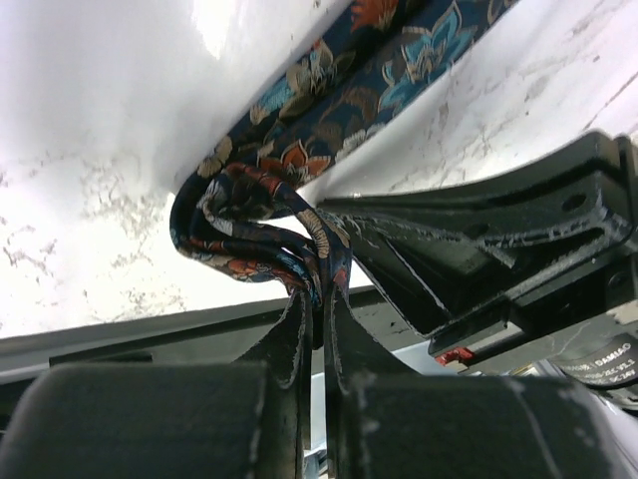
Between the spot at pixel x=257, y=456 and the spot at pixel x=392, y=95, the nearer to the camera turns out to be the spot at pixel x=257, y=456.
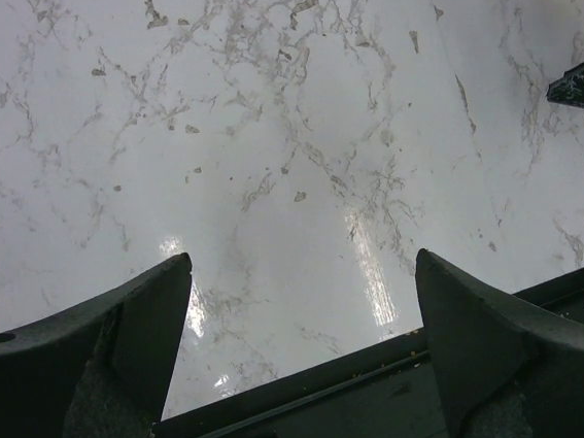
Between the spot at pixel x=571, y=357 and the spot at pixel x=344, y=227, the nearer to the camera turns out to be the spot at pixel x=571, y=357.
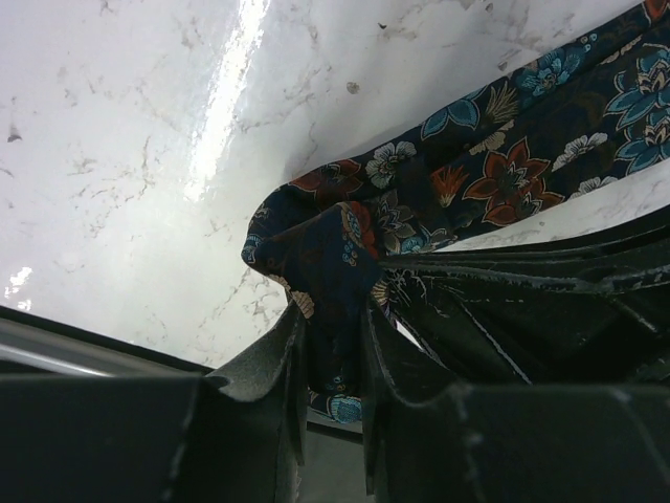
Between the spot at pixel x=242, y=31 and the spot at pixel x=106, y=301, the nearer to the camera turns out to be the spot at pixel x=242, y=31.
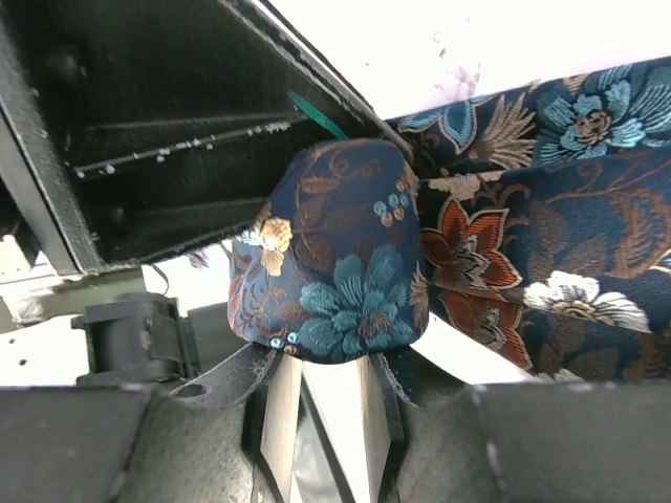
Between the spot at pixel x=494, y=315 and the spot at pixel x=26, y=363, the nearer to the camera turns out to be the spot at pixel x=494, y=315.
